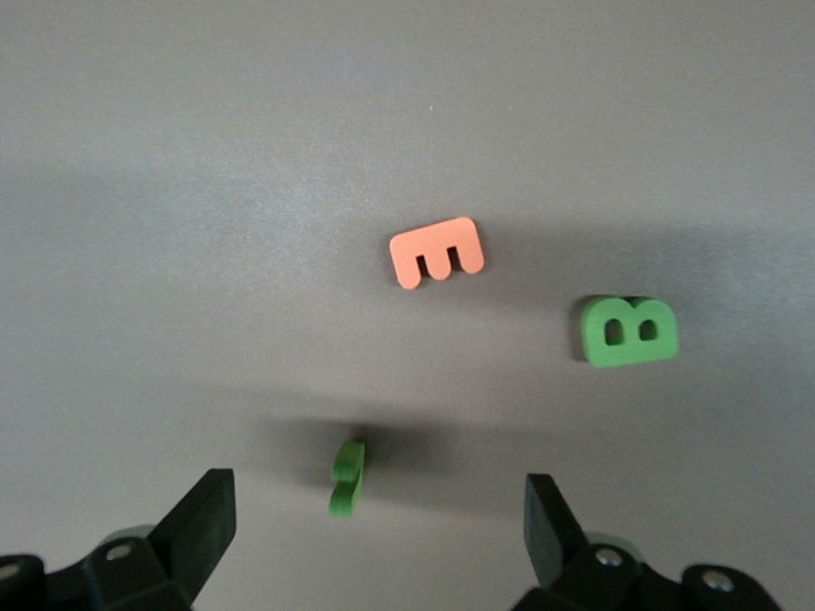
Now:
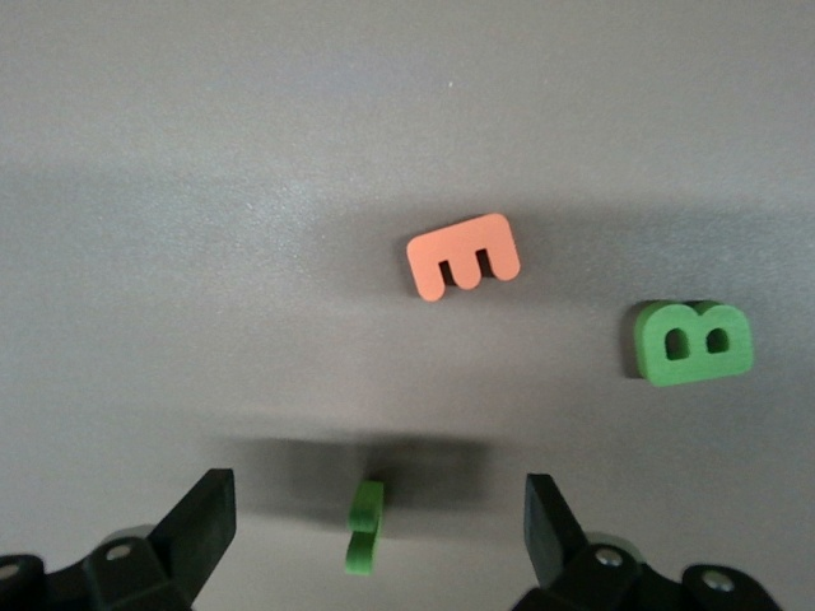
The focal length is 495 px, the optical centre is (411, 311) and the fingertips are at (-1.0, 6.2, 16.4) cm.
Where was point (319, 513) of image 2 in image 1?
[308, 469]
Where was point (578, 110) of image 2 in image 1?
[538, 132]
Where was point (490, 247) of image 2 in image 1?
[460, 245]
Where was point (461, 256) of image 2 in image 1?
[435, 252]
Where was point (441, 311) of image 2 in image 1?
[417, 298]
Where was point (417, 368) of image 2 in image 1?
[396, 346]
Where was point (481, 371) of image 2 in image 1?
[450, 350]
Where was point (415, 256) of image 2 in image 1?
[397, 251]
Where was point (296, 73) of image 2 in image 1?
[302, 94]
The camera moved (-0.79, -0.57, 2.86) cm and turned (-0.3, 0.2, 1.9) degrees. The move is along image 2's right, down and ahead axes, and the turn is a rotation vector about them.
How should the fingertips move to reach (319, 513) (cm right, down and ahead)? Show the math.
In image 1: (308, 469)
Lens distortion: small
With the camera's turn undone = (308, 469) rotated by (0.3, -0.2, -1.9) degrees = (312, 470)
Parallax in y = 470 - 513 = -43 px
Pixels from centre = 470 - 311 = 159 px
Depth = (focal length * move down - pixels from centre * move ahead) / parallax = (495 * (-0.57) - 159 * 2.86) / (-43) = (-282.15 - 454.74) / (-43) = -736.89 / (-43) = 17.1 cm
Right of the camera = (x - centre x) * depth / focal length = (319 - 411) * 17.1 / 495 = -3.2 cm
Down from the camera = (y - centre y) * depth / focal length = (513 - 311) * 17.1 / 495 = 7.0 cm
From the fingertips = (right, down, depth) - fingertips = (-3.2, 7.0, 17.1) - (-1.0, 6.2, 16.4) = (-2.2, 0.8, 0.7) cm
Would closing now pinch that exact spot? maybe
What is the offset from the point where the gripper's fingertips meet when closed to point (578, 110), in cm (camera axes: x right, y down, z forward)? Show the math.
In image 1: (538, 132)
Lens distortion: small
With the camera's turn undone = (538, 132) rotated by (0.3, -0.2, -1.9) degrees = (530, 125)
Parallax in x = 530 - 578 = -48 px
Pixels from centre = 530 - 411 = 119 px
Depth = (focal length * move right - pixels from centre * move ahead) / parallax = (495 * (-0.79) - 119 * 2.86) / (-48) = (-391.05 - 340.34) / (-48) = -731.39 / (-48) = 15.2 cm
Right of the camera = (x - centre x) * depth / focal length = (578 - 411) * 15.2 / 495 = 5.1 cm
Down from the camera = (y - centre y) * depth / focal length = (110 - 311) * 15.2 / 495 = -6.2 cm
From the fingertips = (right, down, depth) - fingertips = (5.1, -6.2, 15.2) - (-1.0, 6.2, 16.4) = (6.1, -12.4, -1.2) cm
Would closing now pinch that exact spot? no
